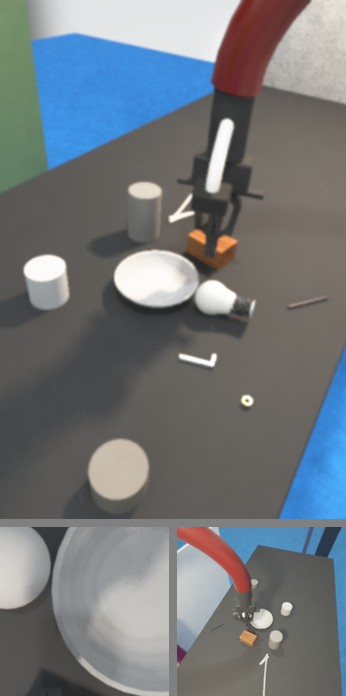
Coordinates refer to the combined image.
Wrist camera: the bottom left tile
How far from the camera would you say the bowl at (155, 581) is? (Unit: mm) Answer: Around 155 millimetres
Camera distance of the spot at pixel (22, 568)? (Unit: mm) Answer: Around 107 millimetres
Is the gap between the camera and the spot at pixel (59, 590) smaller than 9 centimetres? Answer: No
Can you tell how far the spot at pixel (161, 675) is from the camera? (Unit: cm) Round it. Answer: Around 15 centimetres
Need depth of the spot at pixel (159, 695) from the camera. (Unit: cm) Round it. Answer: Around 15 centimetres
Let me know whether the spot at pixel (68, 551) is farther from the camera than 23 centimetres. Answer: No
